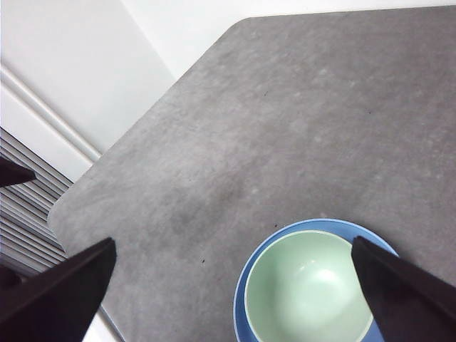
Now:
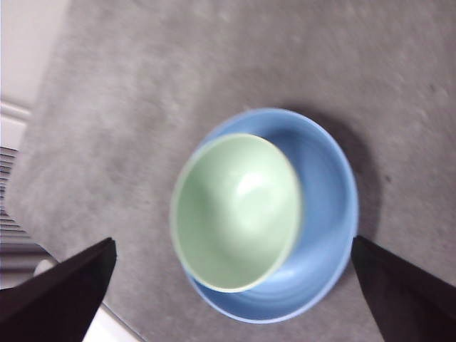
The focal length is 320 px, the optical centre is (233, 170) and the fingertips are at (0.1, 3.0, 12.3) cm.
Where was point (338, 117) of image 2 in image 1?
[405, 248]
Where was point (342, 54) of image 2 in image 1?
[416, 201]
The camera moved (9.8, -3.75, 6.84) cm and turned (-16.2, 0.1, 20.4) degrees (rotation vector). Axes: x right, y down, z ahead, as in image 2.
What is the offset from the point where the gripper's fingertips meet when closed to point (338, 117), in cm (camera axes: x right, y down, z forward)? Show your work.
Same point in image 1: (405, 248)
Lens distortion: small
With the camera's turn undone = (405, 248) rotated by (16.2, -0.1, -20.4) degrees = (404, 94)
Shift in x = 404 - 338 = 66 px
Pixels from centre = 404 - 233 = 171 px
Depth = (focal length * move right - pixels from centre * move ahead) / shift = (320 * 9.8 - 171 * 6.84) / 66 = (3136 - 1169.64) / 66 = 1966.36 / 66 = 29.8 cm
Right of the camera = (x - centre x) * depth / focal length = (338 - 233) * 29.8 / 320 = 9.8 cm
Down from the camera = (y - centre y) * depth / focal length = (117 - 170) * 29.8 / 320 = -4.9 cm
Offset = (right, down, depth) - fingertips = (9.8, -4.9, 29.8) - (0.1, 3.0, 12.3) = (9.7, -7.9, 17.5) cm
Between the fingers? no
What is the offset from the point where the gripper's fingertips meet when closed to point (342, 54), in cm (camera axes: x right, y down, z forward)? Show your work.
Same point in image 1: (416, 201)
Lens distortion: small
With the camera's turn undone = (416, 201) rotated by (16.2, -0.1, -20.4) degrees = (406, 42)
Shift in x = 406 - 342 = 64 px
Pixels from centre = 406 - 233 = 173 px
Depth = (focal length * move right - pixels from centre * move ahead) / shift = (320 * 9.8 - 173 * 6.84) / 64 = (3136 - 1183.32) / 64 = 1952.68 / 64 = 30.5 cm
Right of the camera ≈ 10.3 cm
Down from the camera ≈ -11.0 cm
Offset = (right, down, depth) - fingertips = (10.3, -11.0, 30.5) - (0.1, 3.0, 12.3) = (10.2, -14.0, 18.2) cm
Between the fingers? no
